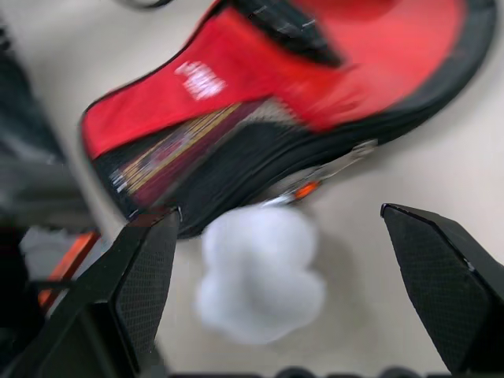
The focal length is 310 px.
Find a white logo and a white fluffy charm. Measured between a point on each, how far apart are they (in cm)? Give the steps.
White logo: at (201, 83), depth: about 19.5 cm
White fluffy charm: at (260, 293), depth: about 13.6 cm
Gap in the image plane: about 11.8 cm
Depth gap = 19.5 - 13.6 = 5.9 cm
Straight-line distance = sqrt(gap in the image plane^2 + depth gap^2) = sqrt(11.8^2 + 5.9^2) = 13.2 cm
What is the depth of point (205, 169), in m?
0.176
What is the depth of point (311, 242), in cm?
15.1
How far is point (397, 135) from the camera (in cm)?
17.5
